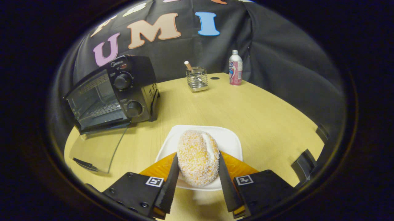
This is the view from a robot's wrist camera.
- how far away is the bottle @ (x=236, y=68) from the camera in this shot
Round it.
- ~15 inches
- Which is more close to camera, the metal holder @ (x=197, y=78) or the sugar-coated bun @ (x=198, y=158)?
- the sugar-coated bun
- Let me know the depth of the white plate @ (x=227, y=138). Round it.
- ~7 inches
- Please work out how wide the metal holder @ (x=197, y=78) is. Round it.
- ~3 inches
